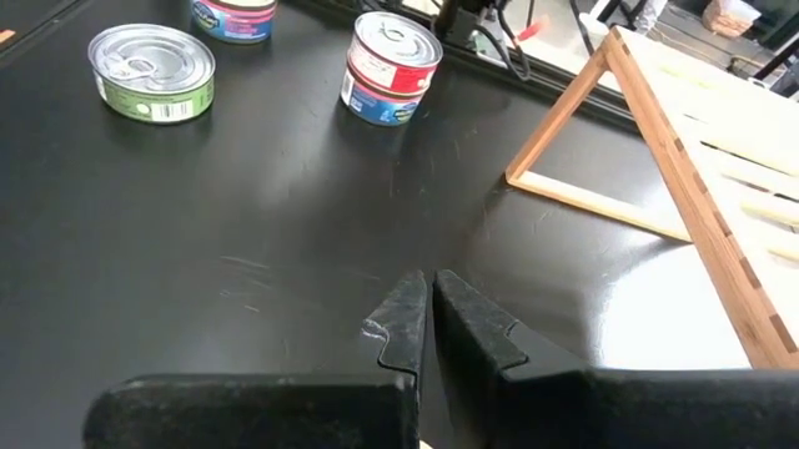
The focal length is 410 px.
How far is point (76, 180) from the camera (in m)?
0.273
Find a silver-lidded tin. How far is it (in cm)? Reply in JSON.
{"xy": [154, 64], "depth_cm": 31.5}
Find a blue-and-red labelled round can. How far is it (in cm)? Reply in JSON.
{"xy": [234, 19], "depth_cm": 39.6}
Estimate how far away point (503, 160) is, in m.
0.448
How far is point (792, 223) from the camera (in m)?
0.209
